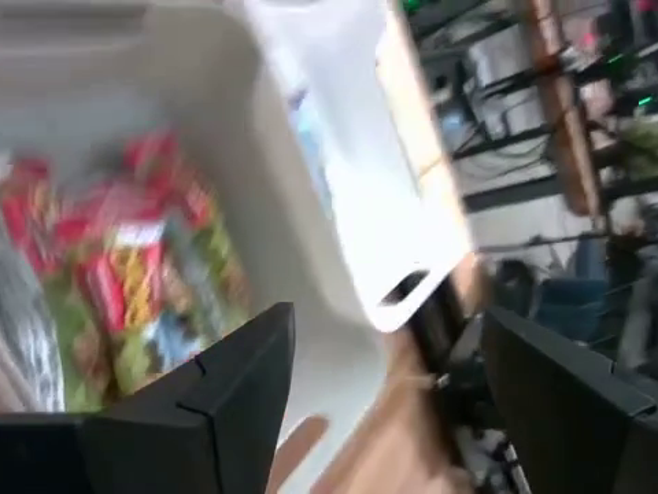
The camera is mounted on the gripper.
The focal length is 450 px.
Is the separation between the spot at column 232, row 283 and the camera under 40 centimetres?
=> Yep.
whether the spot at column 232, row 276 is farther from the viewer than the spot at column 646, row 147
=> Nope.
How far is the spot at column 340, row 310 from where the picture was taken (centimeters)?
=> Looks like 23.8 centimetres.
How far from the camera would you say the spot at column 413, row 264 is (centimeters)?
=> Somewhere near 30.6 centimetres.
Tell which is farther away: the spot at column 539, row 69 or the spot at column 488, row 133.
=> The spot at column 488, row 133 is further.
